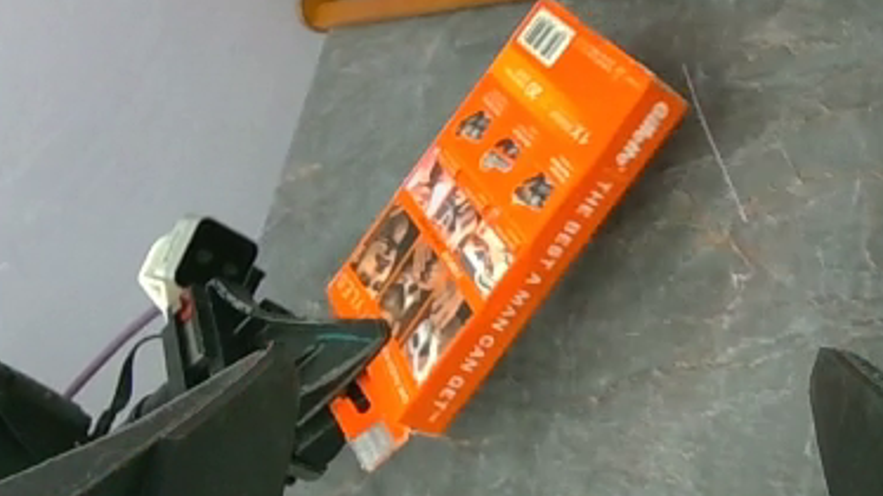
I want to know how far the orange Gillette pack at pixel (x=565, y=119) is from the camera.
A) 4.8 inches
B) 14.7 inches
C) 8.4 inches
B) 14.7 inches
